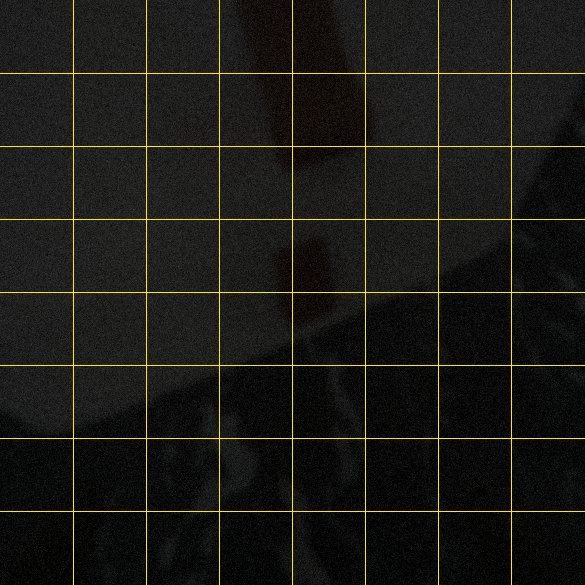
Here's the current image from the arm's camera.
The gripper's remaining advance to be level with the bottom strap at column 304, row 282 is 7.3 cm.
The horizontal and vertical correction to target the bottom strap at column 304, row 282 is 0.3 cm right and 1.8 cm up.
